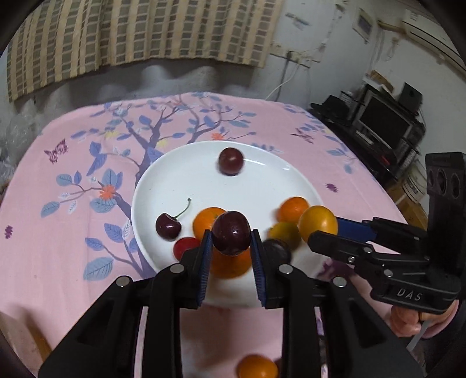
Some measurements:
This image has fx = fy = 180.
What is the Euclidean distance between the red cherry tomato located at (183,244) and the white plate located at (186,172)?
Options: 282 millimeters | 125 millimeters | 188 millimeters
125 millimeters
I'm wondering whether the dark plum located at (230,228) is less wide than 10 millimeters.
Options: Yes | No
No
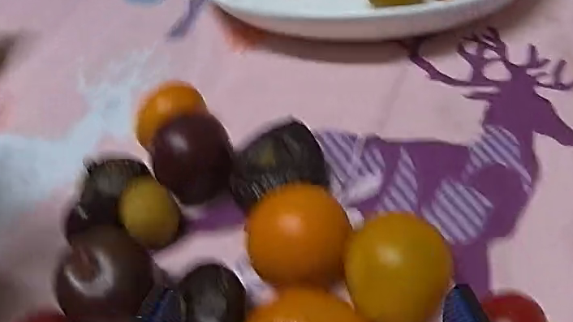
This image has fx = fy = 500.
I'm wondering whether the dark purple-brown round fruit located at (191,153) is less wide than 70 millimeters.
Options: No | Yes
Yes
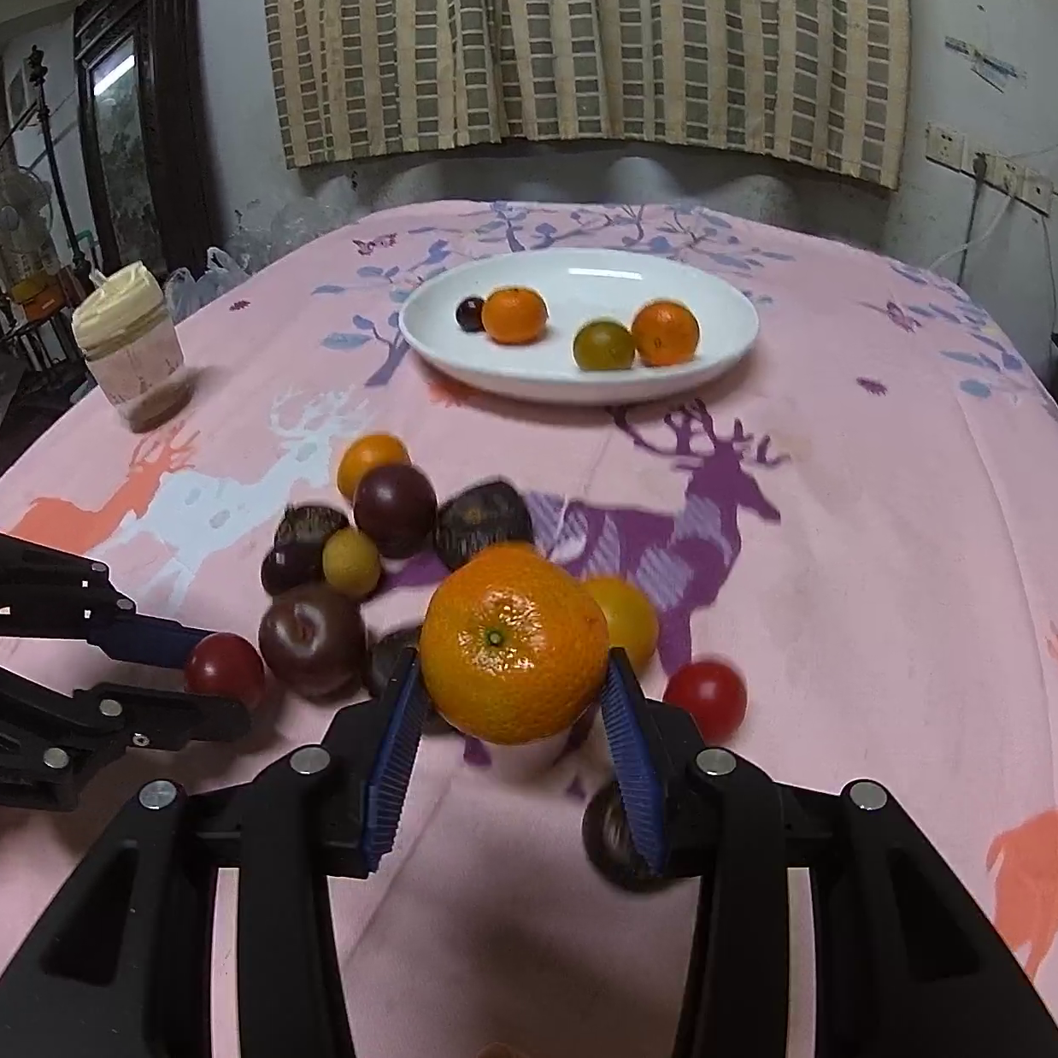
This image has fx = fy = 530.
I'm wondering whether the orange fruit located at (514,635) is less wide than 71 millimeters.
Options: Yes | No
Yes
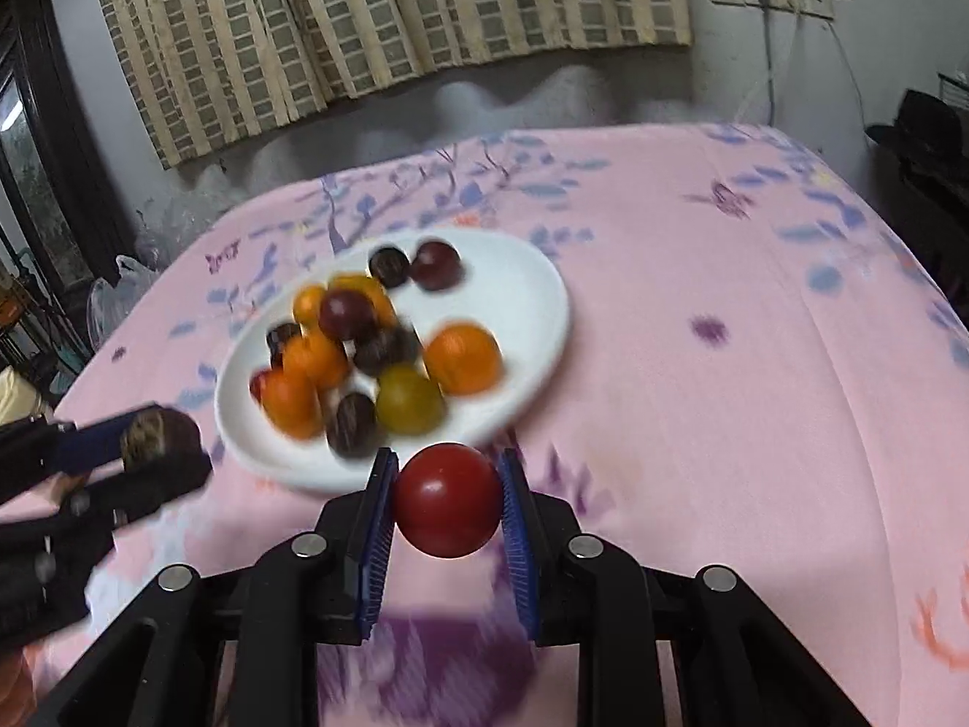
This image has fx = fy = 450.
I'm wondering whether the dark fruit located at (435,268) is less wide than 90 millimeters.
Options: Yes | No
Yes
